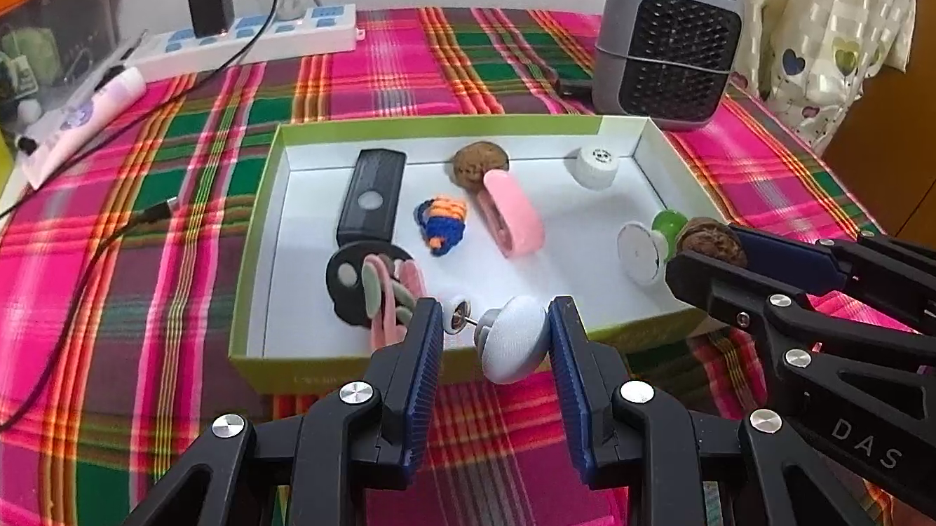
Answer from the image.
Along the camera's viewing axis, the pink clip seen at (507, 212) is 21 centimeters out.
From the pink clip seen at (507, 212) to the blue-orange knot seen at (442, 218) it is 3 centimeters.
At full length, the pink clip seen at (507, 212) measures close to 5 centimeters.
